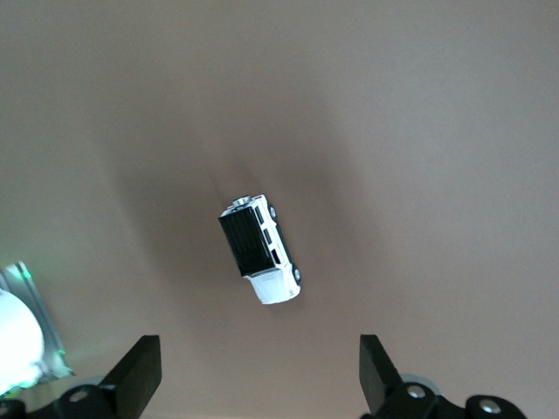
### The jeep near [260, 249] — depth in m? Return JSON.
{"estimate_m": 0.360}

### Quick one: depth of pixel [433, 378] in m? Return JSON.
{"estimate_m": 0.386}

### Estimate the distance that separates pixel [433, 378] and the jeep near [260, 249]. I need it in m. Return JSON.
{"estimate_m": 0.250}

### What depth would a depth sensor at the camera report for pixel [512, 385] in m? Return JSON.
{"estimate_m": 0.366}

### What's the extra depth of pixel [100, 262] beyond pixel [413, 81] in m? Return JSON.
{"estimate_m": 0.144}

